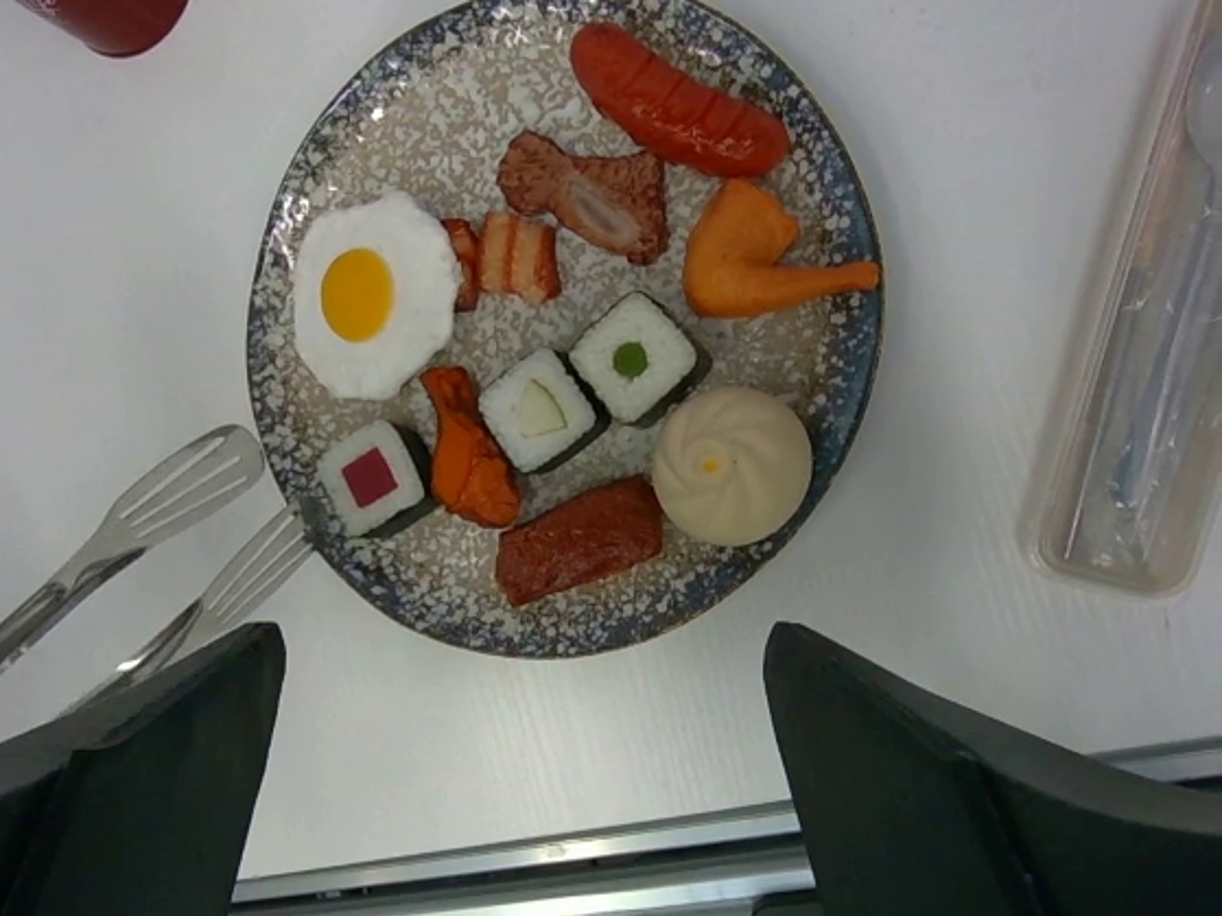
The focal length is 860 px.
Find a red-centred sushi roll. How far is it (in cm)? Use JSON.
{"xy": [374, 475], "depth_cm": 36.5}
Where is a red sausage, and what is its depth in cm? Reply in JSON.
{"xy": [705, 130], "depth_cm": 31.2}
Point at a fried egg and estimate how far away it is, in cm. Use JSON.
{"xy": [379, 267], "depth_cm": 36.2}
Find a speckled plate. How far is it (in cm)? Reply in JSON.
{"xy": [423, 121], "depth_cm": 37.3}
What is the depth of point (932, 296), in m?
0.32
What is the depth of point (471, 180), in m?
0.37
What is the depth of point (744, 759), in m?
0.35
